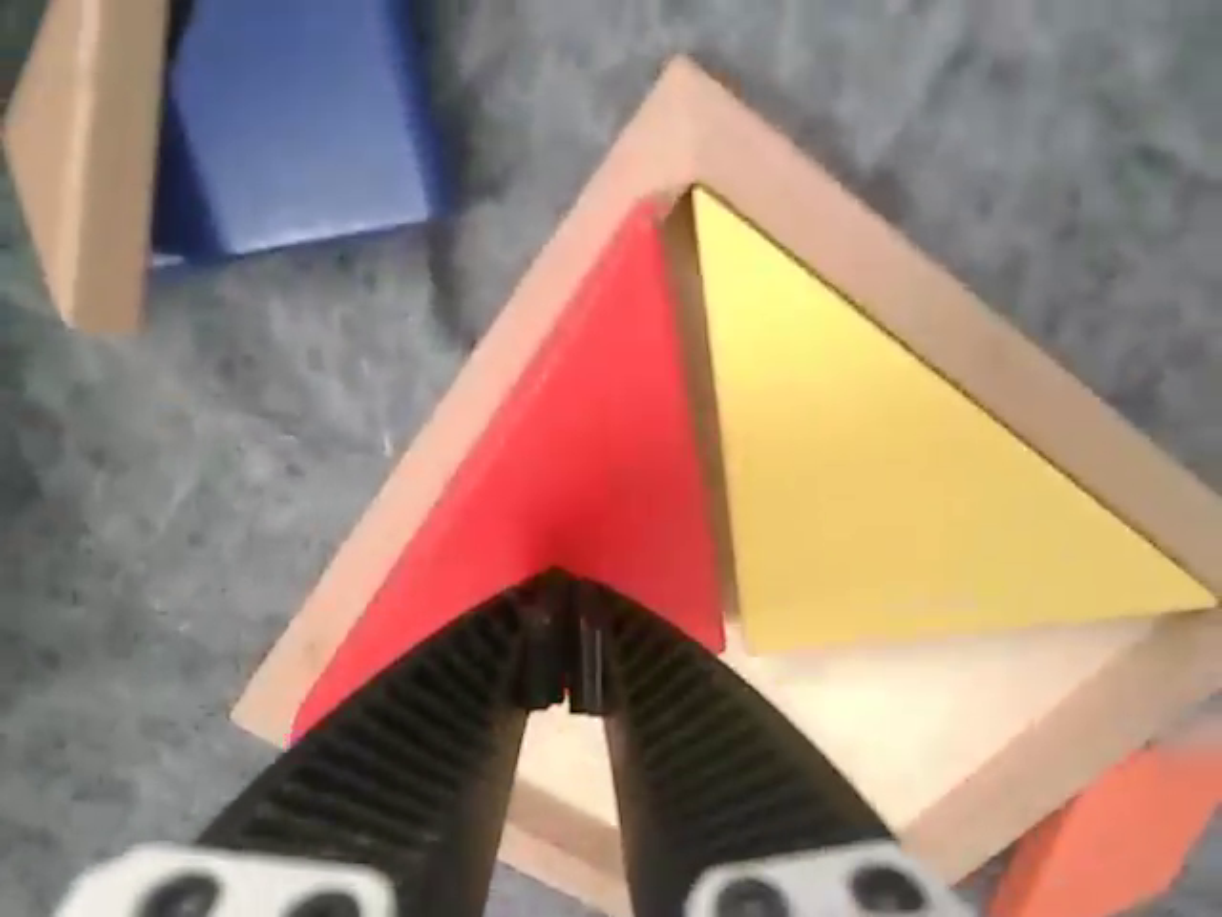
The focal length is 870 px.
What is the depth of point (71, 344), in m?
0.117
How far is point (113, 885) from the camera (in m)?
0.071
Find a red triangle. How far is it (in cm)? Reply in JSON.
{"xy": [583, 482], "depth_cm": 11.5}
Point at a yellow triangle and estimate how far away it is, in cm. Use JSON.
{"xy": [892, 514], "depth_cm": 12.3}
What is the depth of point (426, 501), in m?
0.122
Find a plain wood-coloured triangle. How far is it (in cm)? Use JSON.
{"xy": [83, 119], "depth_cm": 9.0}
